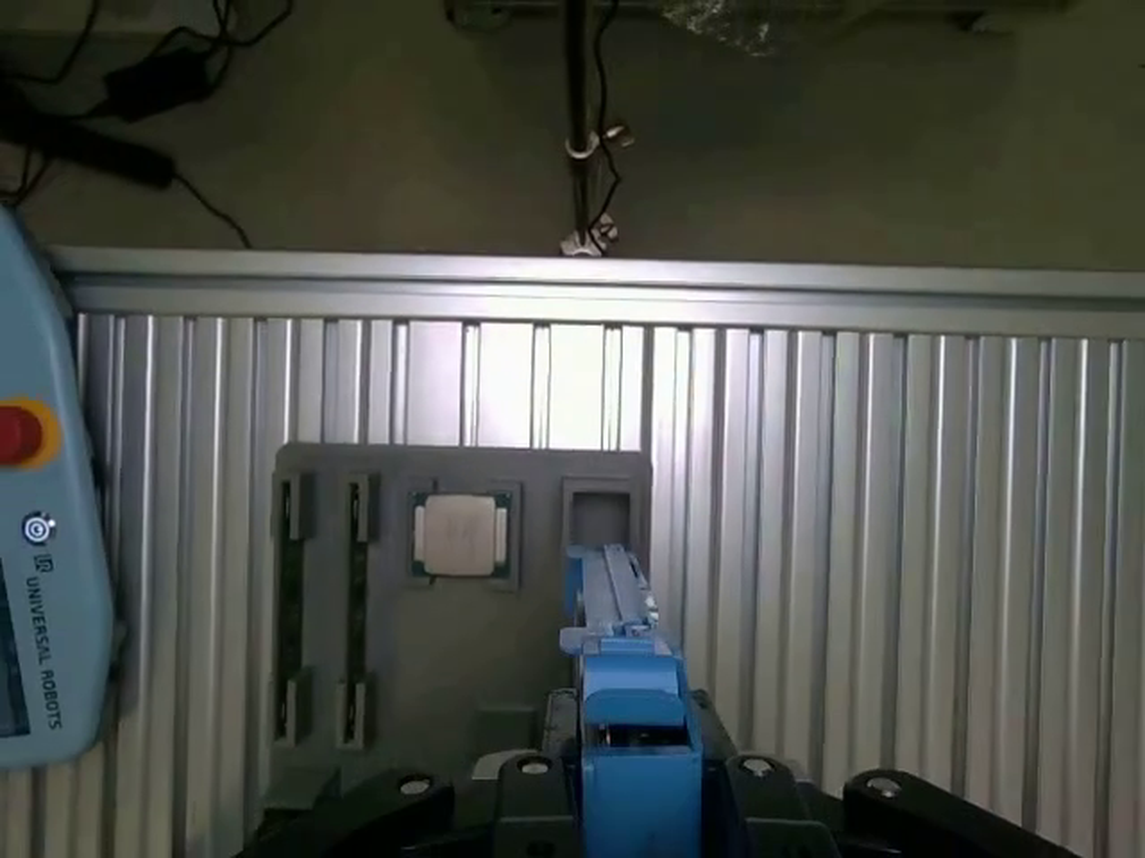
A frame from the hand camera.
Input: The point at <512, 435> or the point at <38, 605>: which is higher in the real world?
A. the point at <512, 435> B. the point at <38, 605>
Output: B.
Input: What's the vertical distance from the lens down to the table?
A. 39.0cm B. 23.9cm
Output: A.
